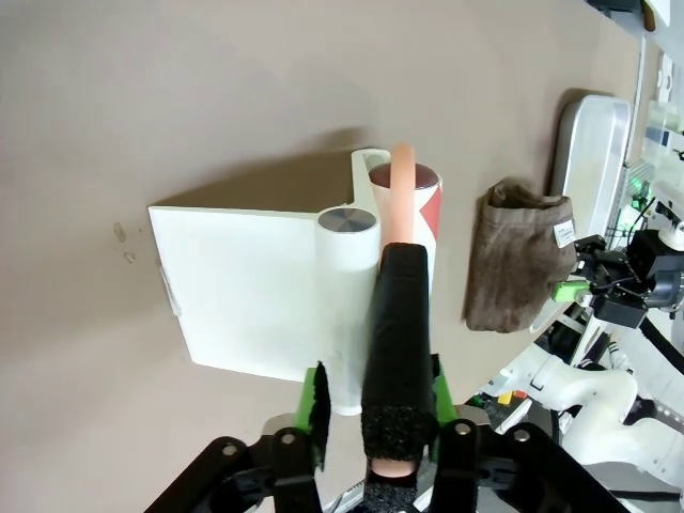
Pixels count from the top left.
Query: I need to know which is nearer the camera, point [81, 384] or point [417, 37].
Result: point [81, 384]
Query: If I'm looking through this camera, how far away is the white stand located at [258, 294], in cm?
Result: 18.3
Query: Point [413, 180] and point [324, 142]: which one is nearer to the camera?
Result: point [413, 180]
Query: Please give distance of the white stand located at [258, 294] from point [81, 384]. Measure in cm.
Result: 12.4
